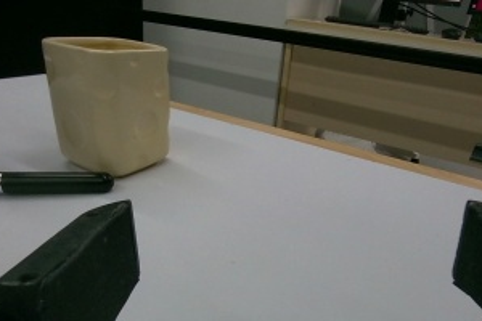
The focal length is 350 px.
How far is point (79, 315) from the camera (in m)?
0.067
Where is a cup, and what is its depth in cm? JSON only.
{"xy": [108, 71], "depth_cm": 26.6}
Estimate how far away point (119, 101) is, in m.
0.279
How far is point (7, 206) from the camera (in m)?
0.260
